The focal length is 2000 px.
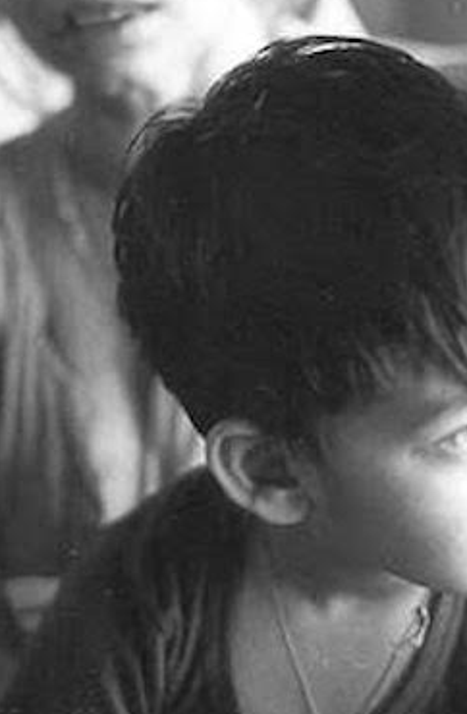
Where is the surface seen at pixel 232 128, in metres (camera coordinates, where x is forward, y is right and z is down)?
(0.59, 0.00, -0.07)

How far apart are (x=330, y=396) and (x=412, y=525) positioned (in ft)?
0.17

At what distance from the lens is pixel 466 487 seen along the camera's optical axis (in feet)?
1.98

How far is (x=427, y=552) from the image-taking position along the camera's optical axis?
62 cm

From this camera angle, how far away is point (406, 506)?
2.01 feet

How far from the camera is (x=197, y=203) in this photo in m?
0.60

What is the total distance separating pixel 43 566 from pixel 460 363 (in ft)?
0.68

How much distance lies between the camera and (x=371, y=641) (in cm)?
66

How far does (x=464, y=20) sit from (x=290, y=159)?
0.57 feet

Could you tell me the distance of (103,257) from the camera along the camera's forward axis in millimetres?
695

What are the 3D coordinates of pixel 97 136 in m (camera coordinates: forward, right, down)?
(0.69, -0.05, -0.08)

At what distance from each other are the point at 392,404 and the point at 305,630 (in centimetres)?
11

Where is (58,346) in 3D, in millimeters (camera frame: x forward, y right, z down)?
(711, -62, -4)

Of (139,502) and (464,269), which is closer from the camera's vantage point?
(464,269)

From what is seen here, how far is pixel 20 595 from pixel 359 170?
23cm

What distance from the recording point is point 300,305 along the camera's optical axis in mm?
582

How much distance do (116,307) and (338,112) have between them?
0.14 metres

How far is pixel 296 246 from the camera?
0.58 metres

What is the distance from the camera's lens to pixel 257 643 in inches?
26.3

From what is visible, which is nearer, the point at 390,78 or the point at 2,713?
the point at 390,78
